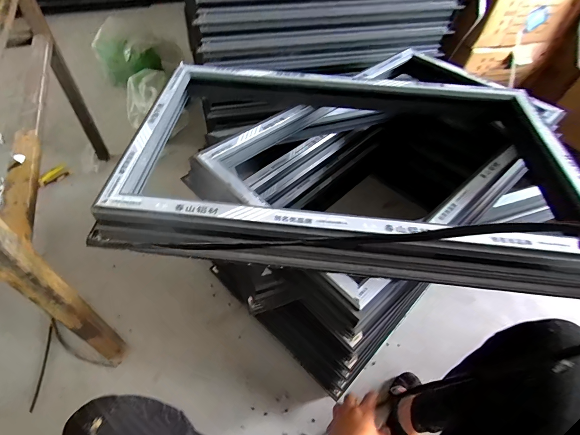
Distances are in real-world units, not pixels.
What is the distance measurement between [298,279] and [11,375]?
3.046 feet

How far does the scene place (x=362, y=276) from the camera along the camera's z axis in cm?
55.6

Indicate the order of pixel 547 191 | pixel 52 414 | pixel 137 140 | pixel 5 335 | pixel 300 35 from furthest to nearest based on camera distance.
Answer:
pixel 300 35, pixel 5 335, pixel 52 414, pixel 547 191, pixel 137 140

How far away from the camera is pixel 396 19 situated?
4.004 ft

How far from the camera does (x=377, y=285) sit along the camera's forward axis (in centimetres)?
55.1

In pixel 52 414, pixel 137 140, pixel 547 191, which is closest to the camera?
pixel 137 140

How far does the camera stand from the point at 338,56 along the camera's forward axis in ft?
4.200

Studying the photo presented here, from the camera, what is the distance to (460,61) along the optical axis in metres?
1.345

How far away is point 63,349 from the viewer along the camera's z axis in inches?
37.49

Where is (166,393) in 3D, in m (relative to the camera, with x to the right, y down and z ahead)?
(-0.351, 0.500, 0.906)

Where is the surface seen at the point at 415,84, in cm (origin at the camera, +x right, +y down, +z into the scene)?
(29.8, -31.7, 80.2)

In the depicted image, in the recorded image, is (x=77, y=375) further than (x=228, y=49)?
No

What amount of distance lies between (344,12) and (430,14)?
29.8 cm

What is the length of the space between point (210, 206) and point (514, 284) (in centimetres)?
51.3

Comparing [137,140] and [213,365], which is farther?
[213,365]

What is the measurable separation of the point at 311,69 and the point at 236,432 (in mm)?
1222

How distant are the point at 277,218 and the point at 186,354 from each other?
2.222 feet

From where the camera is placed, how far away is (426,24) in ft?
3.961

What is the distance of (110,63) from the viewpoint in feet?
5.566

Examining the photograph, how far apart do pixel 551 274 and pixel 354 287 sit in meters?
0.307

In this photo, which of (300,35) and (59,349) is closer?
(59,349)

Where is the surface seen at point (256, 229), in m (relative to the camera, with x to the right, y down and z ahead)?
(-0.056, 0.021, 0.529)

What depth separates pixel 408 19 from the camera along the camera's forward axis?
1.215m
